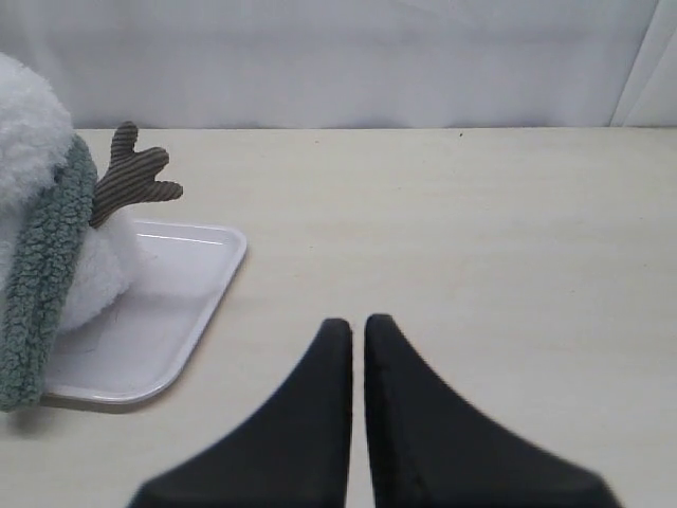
What's the depth to pixel <673, 284>? (in cm) Reply in plain English. Answer: 42.8 cm.
So how far away from us is pixel <662, 416> in this picture? (in cm) Reply in plain English. Answer: Close to 32.2 cm.
Which is the far one, pixel <481, 405> or pixel <303, 109>? Reply in plain English. Answer: I'd go with pixel <303, 109>.
How long would a straight line from pixel <303, 109> to pixel <673, 284> be? (in cm) Reply in plain English. Answer: Best guess: 46.3 cm.
Pixel <132, 55> is how far from pixel <662, 416>? (in cm) Reply in plain English. Answer: That's roughly 65.5 cm.
Tell me the distance from the viewpoint to pixel <132, 55>. (in cm) Reply in plain English. Answer: About 65.5 cm.
What is the distance between the camera and pixel <488, 135>? (in cm) Reply in plain English. Answer: Its depth is about 68.4 cm.
